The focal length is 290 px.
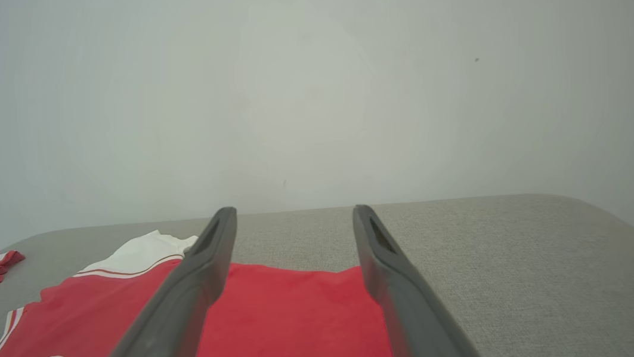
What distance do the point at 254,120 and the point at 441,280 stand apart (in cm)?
47.1

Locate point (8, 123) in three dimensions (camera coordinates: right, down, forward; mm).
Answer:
(-759, -139, 670)

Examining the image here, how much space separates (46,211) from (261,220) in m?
0.696

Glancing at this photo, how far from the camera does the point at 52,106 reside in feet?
2.116

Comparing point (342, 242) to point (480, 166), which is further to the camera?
point (480, 166)

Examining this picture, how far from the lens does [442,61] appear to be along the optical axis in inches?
21.82

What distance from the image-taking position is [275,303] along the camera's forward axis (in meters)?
0.266

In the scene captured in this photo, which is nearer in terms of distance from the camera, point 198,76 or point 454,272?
point 454,272

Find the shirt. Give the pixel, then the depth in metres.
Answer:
(280, 322), 0.246 metres

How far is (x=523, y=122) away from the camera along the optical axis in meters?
0.571

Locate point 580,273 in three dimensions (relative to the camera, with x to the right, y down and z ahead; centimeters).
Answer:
(25.6, 9.1, 27.5)

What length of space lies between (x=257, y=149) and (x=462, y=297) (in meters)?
0.484

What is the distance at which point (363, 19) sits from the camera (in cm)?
54.5

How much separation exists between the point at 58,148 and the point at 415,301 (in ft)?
2.937

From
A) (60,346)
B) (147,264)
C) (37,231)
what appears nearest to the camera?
(60,346)

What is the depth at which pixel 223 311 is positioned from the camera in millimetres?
261

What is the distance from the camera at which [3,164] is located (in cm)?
70.6

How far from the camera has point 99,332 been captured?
0.837 ft
